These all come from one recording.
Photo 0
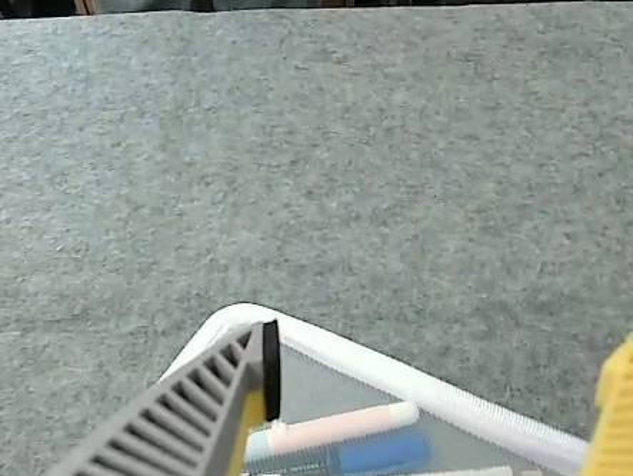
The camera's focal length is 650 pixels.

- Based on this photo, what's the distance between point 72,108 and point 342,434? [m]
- Around 0.302 m.
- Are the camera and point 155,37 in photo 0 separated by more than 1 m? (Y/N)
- N
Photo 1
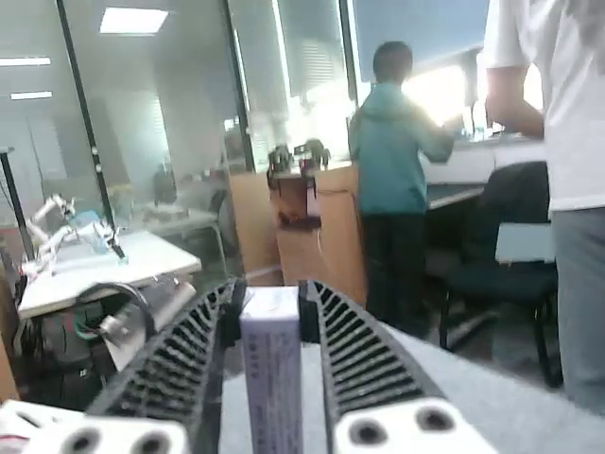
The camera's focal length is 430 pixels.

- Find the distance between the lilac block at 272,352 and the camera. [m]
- About 0.122 m.
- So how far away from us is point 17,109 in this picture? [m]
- Approximately 2.107 m.
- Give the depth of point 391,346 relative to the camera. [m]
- Looks like 0.098 m.
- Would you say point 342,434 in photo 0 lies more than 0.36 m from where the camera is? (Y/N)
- N
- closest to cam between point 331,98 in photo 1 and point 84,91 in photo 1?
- That's point 84,91 in photo 1.
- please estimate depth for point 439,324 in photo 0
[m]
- About 0.344 m from the camera.
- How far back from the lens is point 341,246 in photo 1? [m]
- Approximately 2.045 m.
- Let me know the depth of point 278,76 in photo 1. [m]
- I'd say 2.744 m.
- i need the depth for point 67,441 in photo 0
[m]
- Somewhere near 0.306 m.
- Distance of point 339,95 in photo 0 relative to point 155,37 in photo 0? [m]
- About 0.158 m.
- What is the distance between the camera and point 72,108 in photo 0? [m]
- Depth: 0.451 m.
